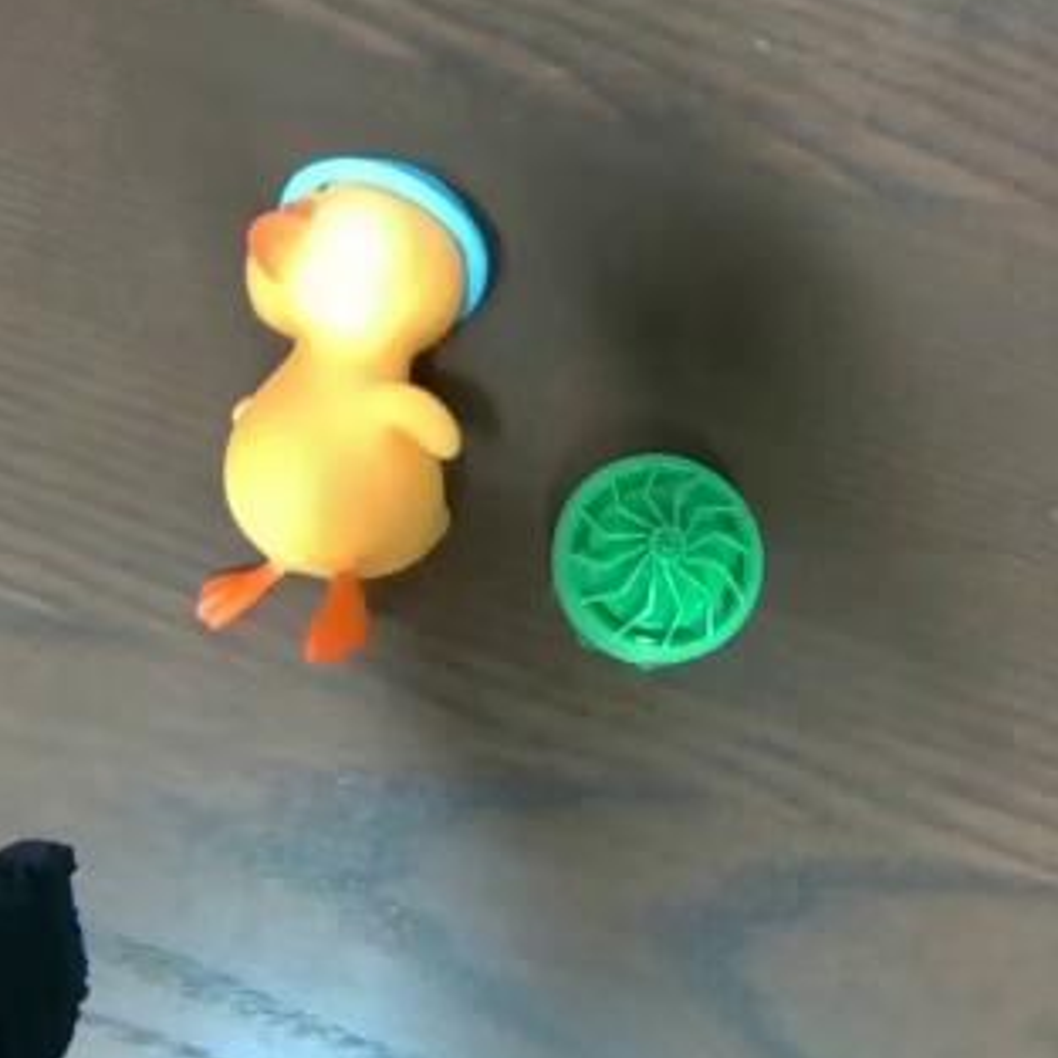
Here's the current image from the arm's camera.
In image coordinates, is the green toy located right or left of the duck?
right
Which direction on screen, down or up, brings the duck to the green toy?
down
In the robot's view, is the green toy wider than 1 inch?
yep
